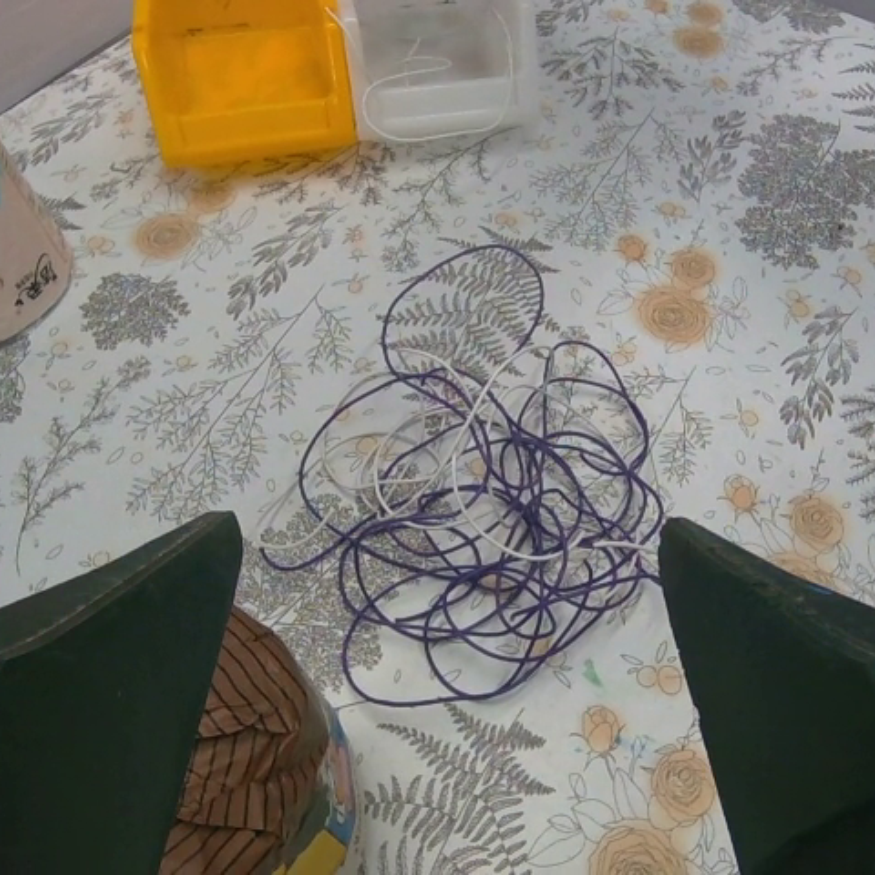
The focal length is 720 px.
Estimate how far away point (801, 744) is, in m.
0.09
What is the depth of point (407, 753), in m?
0.30
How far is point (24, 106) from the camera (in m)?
0.51
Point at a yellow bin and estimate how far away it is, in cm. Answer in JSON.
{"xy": [243, 77], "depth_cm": 51.8}
